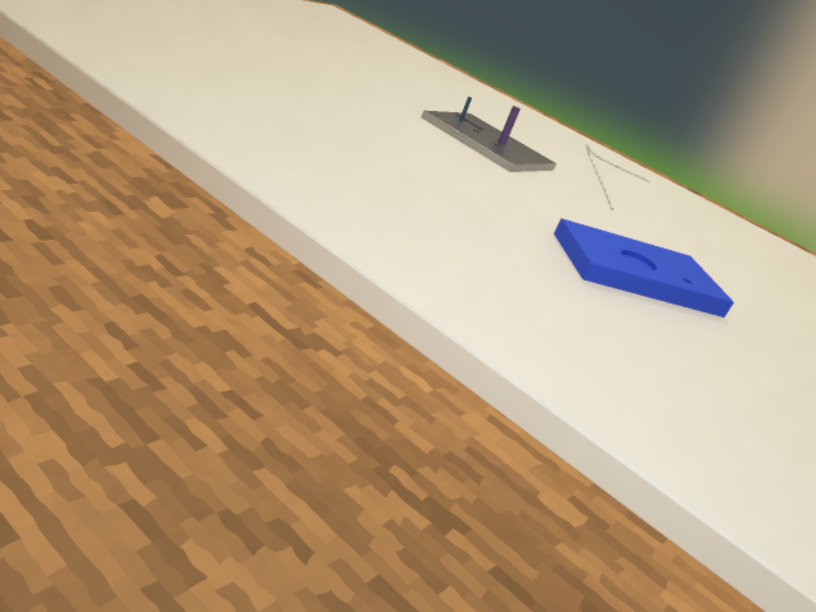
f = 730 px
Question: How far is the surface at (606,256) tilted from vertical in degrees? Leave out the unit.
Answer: 90

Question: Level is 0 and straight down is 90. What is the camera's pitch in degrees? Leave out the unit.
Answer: 28

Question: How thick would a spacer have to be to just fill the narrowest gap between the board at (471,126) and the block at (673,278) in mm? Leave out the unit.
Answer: 184

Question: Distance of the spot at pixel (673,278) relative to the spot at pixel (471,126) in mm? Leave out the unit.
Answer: 426

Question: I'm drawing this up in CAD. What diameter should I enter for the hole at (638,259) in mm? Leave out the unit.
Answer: 41

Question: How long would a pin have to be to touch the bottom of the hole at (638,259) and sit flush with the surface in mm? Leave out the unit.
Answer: 6

